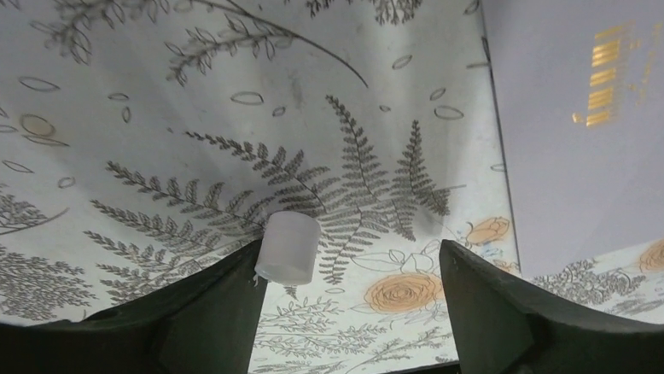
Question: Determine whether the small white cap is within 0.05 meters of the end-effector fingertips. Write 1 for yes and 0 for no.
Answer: 1

